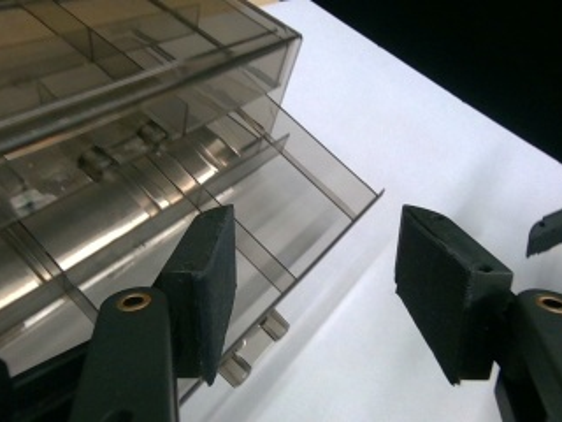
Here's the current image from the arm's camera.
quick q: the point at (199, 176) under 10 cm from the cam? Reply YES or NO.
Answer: NO
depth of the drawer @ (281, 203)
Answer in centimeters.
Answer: 27.1 cm
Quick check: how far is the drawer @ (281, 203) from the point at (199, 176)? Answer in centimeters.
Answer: 7.0 cm
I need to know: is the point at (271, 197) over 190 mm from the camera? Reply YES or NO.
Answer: YES
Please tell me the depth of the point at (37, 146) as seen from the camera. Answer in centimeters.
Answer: 11.8 cm
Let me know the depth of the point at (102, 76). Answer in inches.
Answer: 7.5 in
